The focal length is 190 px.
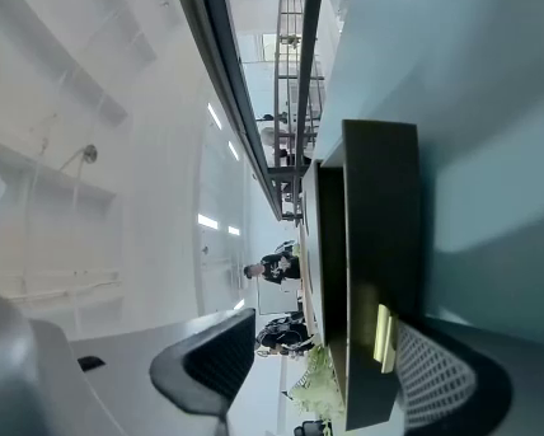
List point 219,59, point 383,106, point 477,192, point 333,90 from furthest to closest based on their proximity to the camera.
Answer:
point 219,59 > point 333,90 > point 383,106 > point 477,192

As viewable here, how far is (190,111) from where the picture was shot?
2.85 metres

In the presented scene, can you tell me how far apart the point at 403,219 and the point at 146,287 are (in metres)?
3.16

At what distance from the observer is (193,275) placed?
252.2 cm

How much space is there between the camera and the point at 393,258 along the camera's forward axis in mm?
95

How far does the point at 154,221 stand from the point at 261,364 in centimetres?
483.3

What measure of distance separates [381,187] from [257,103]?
5161 mm

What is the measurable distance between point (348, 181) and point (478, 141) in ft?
0.22

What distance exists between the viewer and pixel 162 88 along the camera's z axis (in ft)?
9.59

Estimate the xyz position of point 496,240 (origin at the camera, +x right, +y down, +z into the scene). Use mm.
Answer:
(87, 9, 44)

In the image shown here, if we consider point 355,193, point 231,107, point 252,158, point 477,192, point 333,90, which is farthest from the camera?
point 252,158

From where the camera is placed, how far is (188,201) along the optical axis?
8.660 ft

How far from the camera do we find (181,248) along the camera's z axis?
2.55 metres

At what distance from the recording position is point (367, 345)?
10.0 centimetres

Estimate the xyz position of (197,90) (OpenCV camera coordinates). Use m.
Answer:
(-1.308, -2.066, 2.904)

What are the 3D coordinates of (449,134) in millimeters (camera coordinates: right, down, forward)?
(85, -44, 66)

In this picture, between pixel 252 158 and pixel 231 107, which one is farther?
pixel 252 158

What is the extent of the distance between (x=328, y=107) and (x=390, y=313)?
343 millimetres

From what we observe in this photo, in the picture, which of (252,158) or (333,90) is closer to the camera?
(333,90)

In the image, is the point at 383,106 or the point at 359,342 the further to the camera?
the point at 383,106

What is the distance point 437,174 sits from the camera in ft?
0.26

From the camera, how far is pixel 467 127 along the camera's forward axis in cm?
5.4

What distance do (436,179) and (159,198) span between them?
308.0 cm
